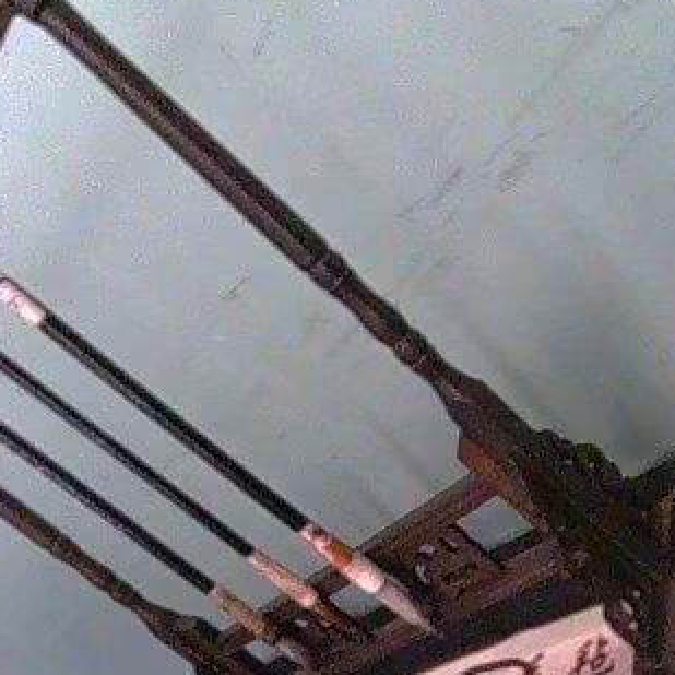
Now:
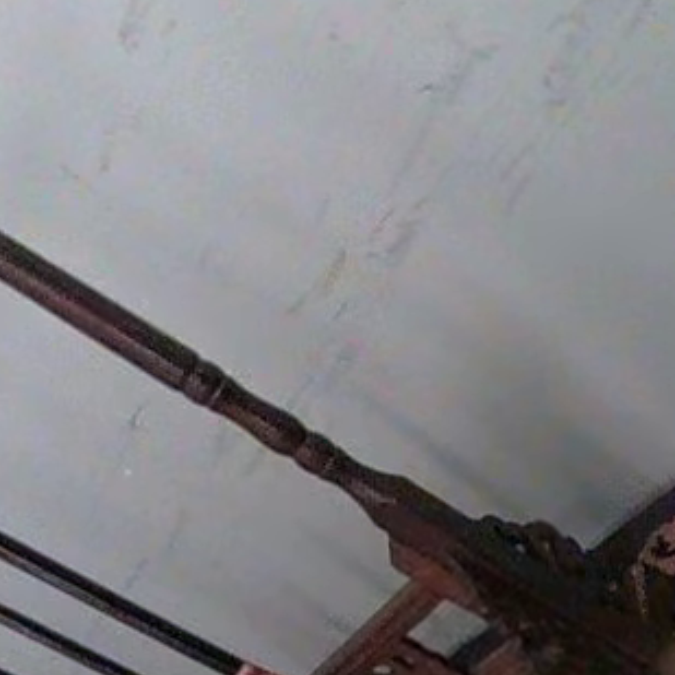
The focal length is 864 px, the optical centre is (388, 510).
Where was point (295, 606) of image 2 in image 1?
[347, 486]
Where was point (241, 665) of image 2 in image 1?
[306, 522]
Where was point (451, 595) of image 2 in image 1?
[504, 492]
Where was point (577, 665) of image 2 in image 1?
[600, 571]
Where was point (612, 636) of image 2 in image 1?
[634, 553]
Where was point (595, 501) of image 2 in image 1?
[641, 436]
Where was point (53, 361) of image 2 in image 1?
[172, 223]
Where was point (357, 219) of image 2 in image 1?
[478, 140]
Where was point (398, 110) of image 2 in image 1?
[537, 45]
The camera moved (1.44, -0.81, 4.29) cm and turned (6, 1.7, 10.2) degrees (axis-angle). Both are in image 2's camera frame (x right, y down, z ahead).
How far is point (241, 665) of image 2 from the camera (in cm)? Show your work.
Same point in image 1: (306, 522)
Lens distortion: small
Without the rotation = (306, 522) rotated by (-6, -1.7, -10.2) degrees = (291, 630)
Parallax in x = 291 - 241 = 50 px
Pixels from centre = 291 - 388 = -97 px
Depth = (focal length * move right - pixels from centre * move ahead) / parallax = (864 * 1.44 - (-97) * 4.29) / 50 = (1244.16 - (-416.13)) / 50 = 1660.29 / 50 = 33.2 cm
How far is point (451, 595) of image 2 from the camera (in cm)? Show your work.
Same point in image 1: (504, 492)
Lens distortion: small
Without the rotation = (504, 492) rotated by (-6, -1.7, -10.2) degrees = (481, 564)
Parallax in y = 564 - 595 = -31 px
Pixels from centre = 564 - 510 = 54 px
Depth = (focal length * move down - pixels from centre * move ahead) / parallax = (864 * (-0.81) - 54 * 4.29) / (-31) = (-699.84 - 231.66) / (-31) = -931.5 / (-31) = 30.0 cm
